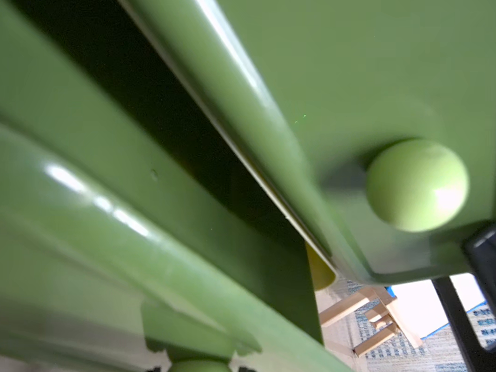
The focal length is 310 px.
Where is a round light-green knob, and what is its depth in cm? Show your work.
Pixel: (417, 175)
Opposite edges: (396, 143), (438, 226)
Span in pixels = √((438 - 396)² + (226 - 143)²) = 93 px
True span ≈ 2.2 cm
Depth = focal length × true span / span in pixels = 310 × 2.2 / 93 = 7.3 cm
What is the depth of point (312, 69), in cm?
6.1
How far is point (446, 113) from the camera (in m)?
0.07
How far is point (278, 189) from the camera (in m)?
0.09
